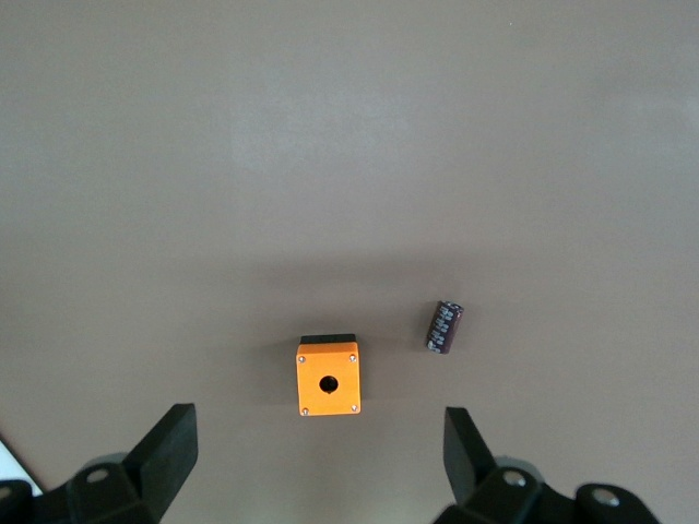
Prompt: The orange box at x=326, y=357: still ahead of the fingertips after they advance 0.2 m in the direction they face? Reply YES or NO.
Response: YES.

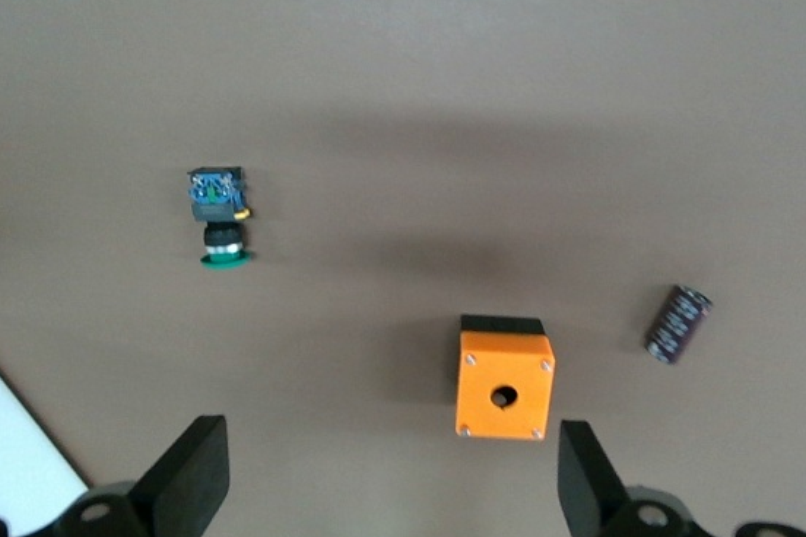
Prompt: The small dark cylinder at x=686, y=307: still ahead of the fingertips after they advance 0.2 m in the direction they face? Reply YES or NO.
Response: YES.

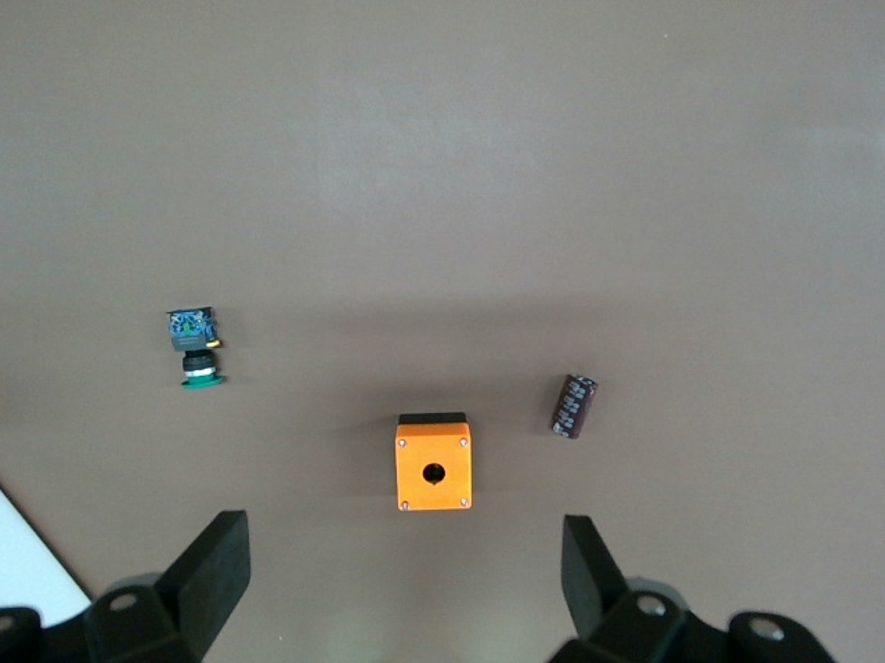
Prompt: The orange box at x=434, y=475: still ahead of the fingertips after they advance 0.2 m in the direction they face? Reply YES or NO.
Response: YES.

